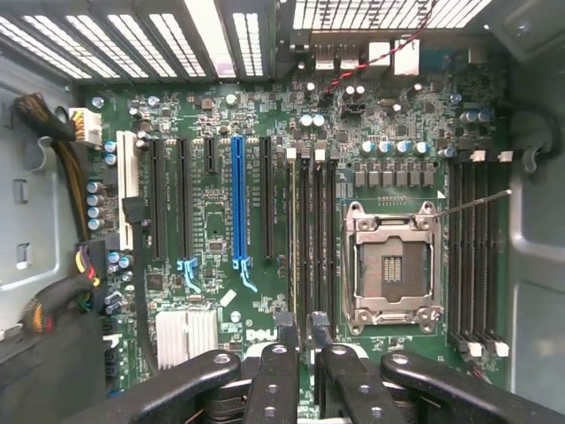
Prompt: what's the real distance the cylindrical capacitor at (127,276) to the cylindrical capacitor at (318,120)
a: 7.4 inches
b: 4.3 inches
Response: a

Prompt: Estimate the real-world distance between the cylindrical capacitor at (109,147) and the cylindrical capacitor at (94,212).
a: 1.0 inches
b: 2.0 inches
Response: b

